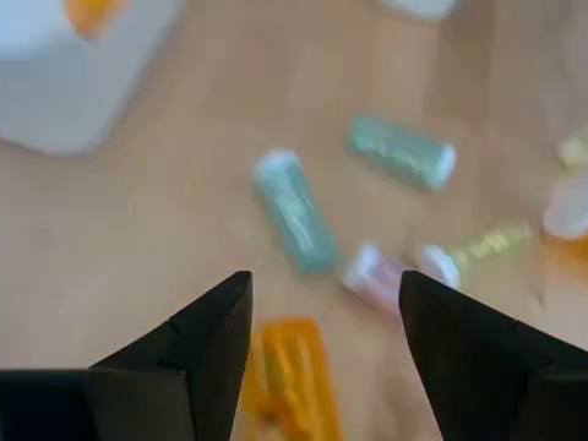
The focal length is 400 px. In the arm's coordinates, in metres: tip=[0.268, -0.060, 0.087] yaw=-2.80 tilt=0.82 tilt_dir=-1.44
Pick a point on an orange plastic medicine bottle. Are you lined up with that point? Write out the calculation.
Orange plastic medicine bottle: pixel (287, 380)
Spot straight below the gripper: (273, 339)
Gap right in the picture ≈ 0.007 m
Gap up in the picture ≈ -0.017 m
Picture right, in the arm's axes = (cos(yaw), sin(yaw)) = (cos(-2.80), sin(-2.80)) = (-0.942, -0.335)
Picture up, in the arm's axes = (-sin(yaw), cos(yaw)) = (0.335, -0.942)
Move = gap right × picture right + gap up × picture up = 0.007 × (-0.942, -0.335) + (-0.017) × (0.335, -0.942) = (-0.012, 0.014) m
Target = tip + move = (0.268, -0.060) + (-0.012, 0.014) = (0.256, -0.046) m
Length of the move = √((-0.012)² + 0.014²) = 0.018 m
Lined up (within 0.02 m)? 0.018 < 0.02, so yes
